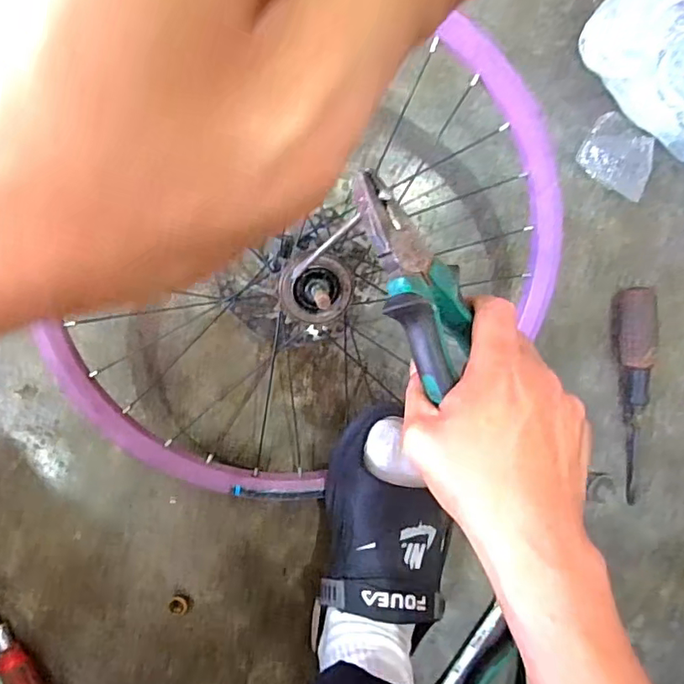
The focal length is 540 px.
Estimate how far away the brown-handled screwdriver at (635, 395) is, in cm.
51.3
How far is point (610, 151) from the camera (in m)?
0.503
